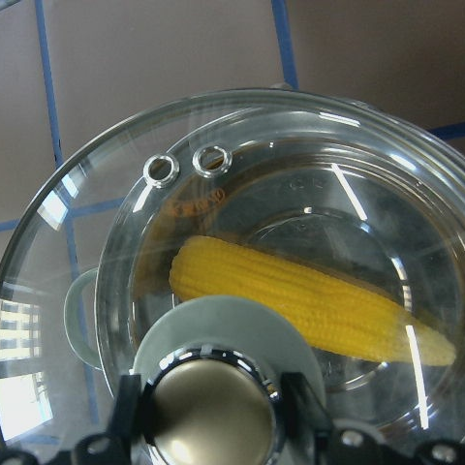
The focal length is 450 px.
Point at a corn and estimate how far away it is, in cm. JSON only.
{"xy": [312, 299], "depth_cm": 23.2}
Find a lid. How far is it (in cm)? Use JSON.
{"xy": [58, 292], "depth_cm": 24.3}
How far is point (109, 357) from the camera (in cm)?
23.9
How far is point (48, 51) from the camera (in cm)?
47.3
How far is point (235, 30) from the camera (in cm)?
38.6
